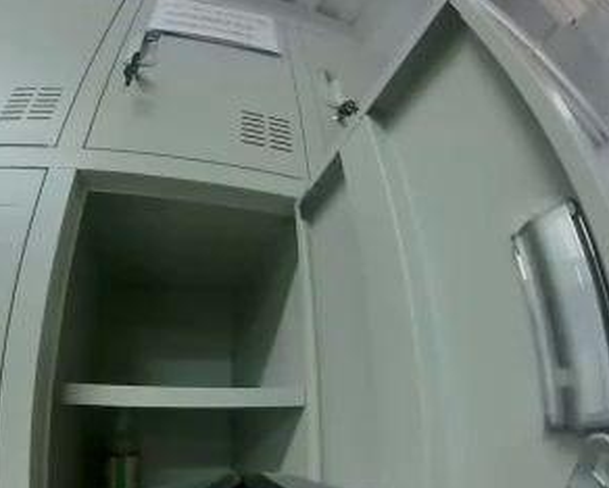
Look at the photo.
Question: Depth estimate for the open locker at (180, 318), please. Give it in cm. Reply in plain English.
Answer: About 60.1 centimeters from the camera.

Question: Compare the depth of the point at (19, 466) and the point at (330, 457). Which is farther? Reply in plain English.
Answer: I think the point at (330, 457).

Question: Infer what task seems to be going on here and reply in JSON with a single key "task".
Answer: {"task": "putting something into or taking something out of a locker"}

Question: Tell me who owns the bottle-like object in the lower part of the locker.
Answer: The photo doesn't show who owns it, so I can't tell.

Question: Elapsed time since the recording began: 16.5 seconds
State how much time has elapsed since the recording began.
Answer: 16.5 seconds have elapsed since the recording began.

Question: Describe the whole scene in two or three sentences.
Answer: The view looks up at a bank of pale grey-green metal lockers, one of which stands open with its door swung to the right. Inside is a bare shelf with a bottle-like object in the dim space below it. Keys hang from locks on the doors above, and a sheet of printed paper is attached near the top.

